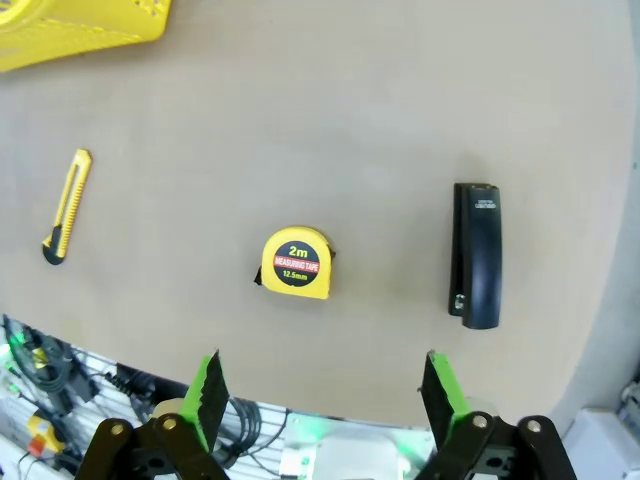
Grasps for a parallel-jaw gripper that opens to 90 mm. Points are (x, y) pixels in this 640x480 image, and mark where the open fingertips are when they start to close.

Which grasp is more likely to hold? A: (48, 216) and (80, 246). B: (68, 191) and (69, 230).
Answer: A

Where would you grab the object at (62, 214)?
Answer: [[57, 200], [80, 222]]

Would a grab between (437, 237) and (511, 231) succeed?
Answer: Yes

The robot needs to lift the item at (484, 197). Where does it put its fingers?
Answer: [[437, 257], [511, 251]]

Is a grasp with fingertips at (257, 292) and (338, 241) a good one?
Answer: Yes

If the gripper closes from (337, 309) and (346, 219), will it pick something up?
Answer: No

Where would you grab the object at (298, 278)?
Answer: [[259, 234], [343, 286]]

